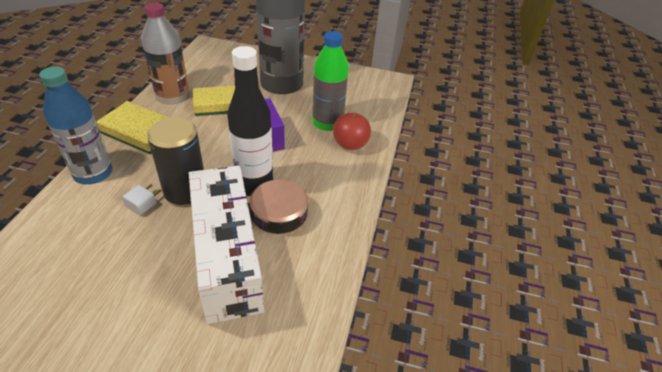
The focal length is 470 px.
Now find how far the charger at pixel (140, 199) is from pixel (226, 246). Measure in cm. Answer in a sentence.
Answer: The actual distance between pixel (226, 246) and the charger at pixel (140, 199) is close to 19.9 centimetres.
Is it pixel (606, 181) or the charger at pixel (140, 199) that's farther from the camera? Answer in a sentence.
Answer: Seen from the camera, of pixel (606, 181) and the charger at pixel (140, 199) the further one is pixel (606, 181).
When you look at this picture and think about how far things are from the camera, which would you say is nearer, the bottle at pixel (164, 57) or pixel (226, 246)? Answer in a sentence.
Answer: Between the bottle at pixel (164, 57) and pixel (226, 246), the one that comes first in depth is pixel (226, 246).
More than 30 centimetres between the camera and pixel (244, 106)?
Answer: Yes
Which is the more distant of pixel (648, 229) and pixel (75, 311)? Answer in a sentence.
Answer: Of pixel (648, 229) and pixel (75, 311), the one with the larger depth is pixel (648, 229).
Report the depth value at pixel (205, 278). Measure in cm. Answer in a sentence.
Answer: The distance from the camera to pixel (205, 278) is 52.9 centimetres.
Find the distance between pixel (446, 177) and the camera. Measure in cm. Answer in a sentence.
Answer: Pixel (446, 177) lies at roughly 216.0 centimetres from the camera.
How much is the distance from the bottle at pixel (164, 57) to pixel (648, 229) (cm)? Answer in a sentence.
Answer: Taking depth into account, the bottle at pixel (164, 57) and pixel (648, 229) are 206.3 centimetres apart.
